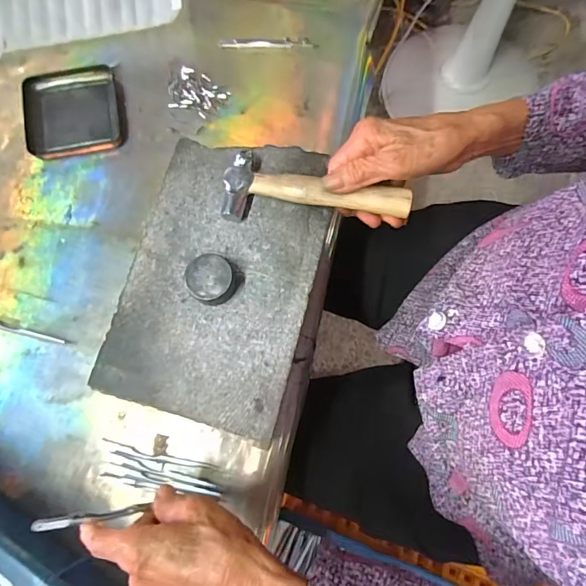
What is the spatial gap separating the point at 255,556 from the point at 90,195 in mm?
377

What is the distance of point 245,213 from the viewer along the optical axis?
36.2 cm

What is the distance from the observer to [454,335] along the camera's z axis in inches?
11.53

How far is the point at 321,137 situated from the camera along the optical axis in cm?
43.5

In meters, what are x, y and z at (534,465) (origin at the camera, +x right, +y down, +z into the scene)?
(0.130, 0.093, 0.226)

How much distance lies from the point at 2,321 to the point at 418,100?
103.3 centimetres

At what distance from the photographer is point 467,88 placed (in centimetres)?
102.8

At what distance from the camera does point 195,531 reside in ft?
0.827

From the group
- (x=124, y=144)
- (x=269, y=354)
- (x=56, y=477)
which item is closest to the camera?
(x=269, y=354)

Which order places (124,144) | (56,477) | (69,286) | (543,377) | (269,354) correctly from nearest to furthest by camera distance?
(543,377)
(269,354)
(56,477)
(69,286)
(124,144)

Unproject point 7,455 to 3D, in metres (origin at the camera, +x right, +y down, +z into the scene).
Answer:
(-0.260, 0.148, 0.379)

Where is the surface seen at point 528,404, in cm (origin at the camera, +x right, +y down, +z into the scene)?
(13.0, 6.1, 23.0)

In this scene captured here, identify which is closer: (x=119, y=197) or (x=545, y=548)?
(x=545, y=548)

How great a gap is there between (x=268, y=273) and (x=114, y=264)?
17.4 centimetres

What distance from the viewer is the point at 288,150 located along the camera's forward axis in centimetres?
37.3

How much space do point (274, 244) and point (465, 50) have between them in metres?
0.883

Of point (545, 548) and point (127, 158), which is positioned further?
point (127, 158)

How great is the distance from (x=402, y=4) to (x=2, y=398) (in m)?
1.288

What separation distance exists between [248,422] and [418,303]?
0.631ft

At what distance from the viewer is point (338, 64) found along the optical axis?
0.461 metres

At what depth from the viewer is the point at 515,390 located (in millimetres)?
241

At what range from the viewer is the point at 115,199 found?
438 millimetres

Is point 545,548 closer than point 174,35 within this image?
Yes
